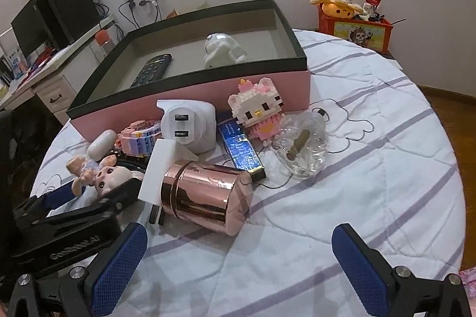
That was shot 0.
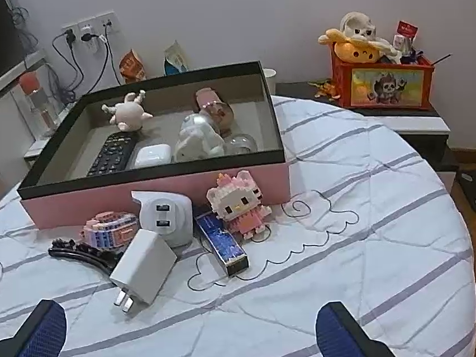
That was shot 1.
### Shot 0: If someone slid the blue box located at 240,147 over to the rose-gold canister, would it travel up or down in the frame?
down

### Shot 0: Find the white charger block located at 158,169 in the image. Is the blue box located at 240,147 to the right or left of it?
right

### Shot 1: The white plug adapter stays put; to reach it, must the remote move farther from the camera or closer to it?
closer

